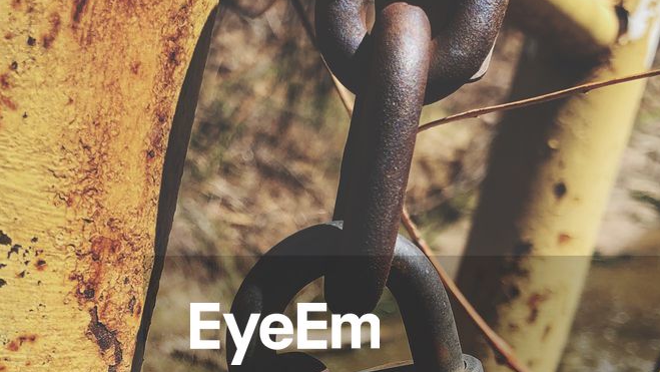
If you stretched a string from the surface at (282, 279) straight to the padlock shackle at (314, 265), how long would it be? Roughly is fine.

0.01 m

I need to know if the padlock shackle is closer than 0.11 m to the camera. True or false?

False

What's the distance to the surface at (71, 150) from the camera position? Roughly is fine.

0.20 m

Report the depth value at the surface at (378, 169). Roughly is fine.

0.20 m

